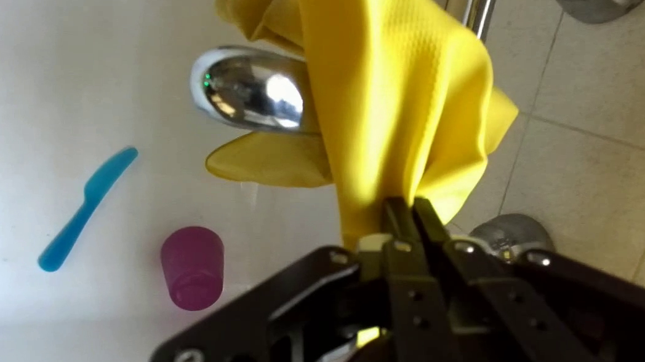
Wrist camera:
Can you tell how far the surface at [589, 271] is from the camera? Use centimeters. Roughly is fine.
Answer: 11
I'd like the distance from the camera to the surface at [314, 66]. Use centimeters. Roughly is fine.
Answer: 15
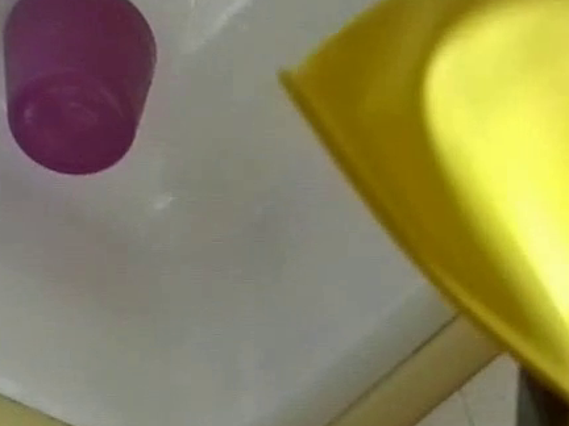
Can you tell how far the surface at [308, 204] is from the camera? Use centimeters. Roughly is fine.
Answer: 55
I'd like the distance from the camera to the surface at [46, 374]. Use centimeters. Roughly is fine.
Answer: 48
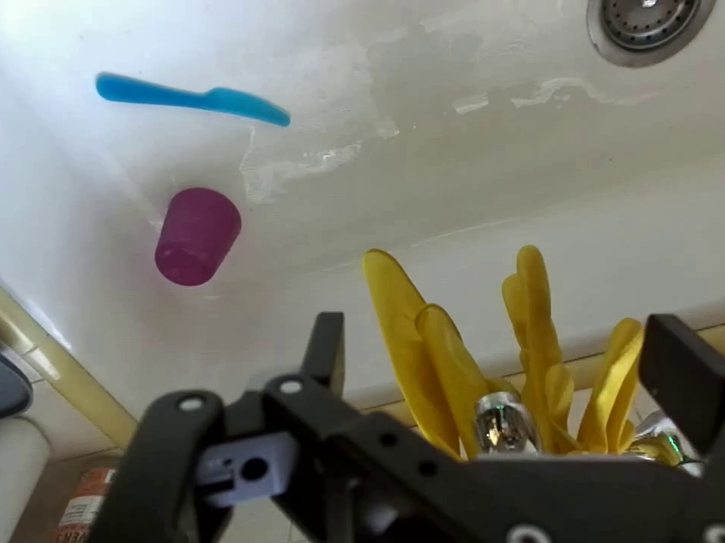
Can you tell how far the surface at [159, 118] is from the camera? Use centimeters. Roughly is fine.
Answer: 54
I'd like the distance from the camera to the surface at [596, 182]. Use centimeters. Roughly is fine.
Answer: 58
